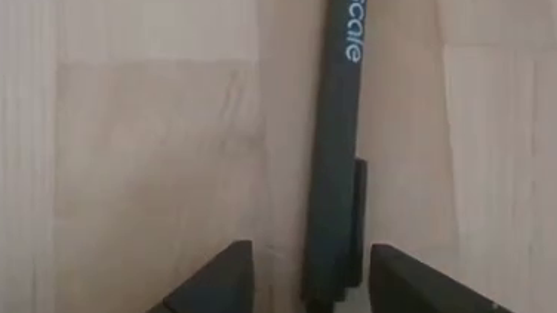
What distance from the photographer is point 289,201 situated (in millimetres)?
101

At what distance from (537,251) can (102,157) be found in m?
0.098

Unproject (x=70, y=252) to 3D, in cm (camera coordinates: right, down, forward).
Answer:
(-4.1, 1.9, 9.1)

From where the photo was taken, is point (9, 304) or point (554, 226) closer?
point (9, 304)

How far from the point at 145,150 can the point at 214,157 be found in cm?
1.4

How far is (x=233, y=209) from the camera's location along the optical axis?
9.9 centimetres

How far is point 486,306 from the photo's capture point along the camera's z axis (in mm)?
76

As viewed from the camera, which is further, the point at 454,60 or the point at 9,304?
the point at 454,60

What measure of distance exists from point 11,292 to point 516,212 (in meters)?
0.109

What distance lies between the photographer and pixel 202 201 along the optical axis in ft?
0.321

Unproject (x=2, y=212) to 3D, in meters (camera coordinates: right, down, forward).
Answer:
(-0.054, 0.011, 0.091)

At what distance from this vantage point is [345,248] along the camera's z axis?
0.319 ft

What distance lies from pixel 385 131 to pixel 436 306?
44 mm

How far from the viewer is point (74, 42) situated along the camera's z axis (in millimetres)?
100

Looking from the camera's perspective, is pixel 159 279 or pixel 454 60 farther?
pixel 454 60

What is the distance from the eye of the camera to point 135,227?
0.095 m

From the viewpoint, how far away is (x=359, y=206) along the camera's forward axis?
0.329 feet

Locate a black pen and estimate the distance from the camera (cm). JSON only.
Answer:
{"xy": [334, 126], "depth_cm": 10.1}
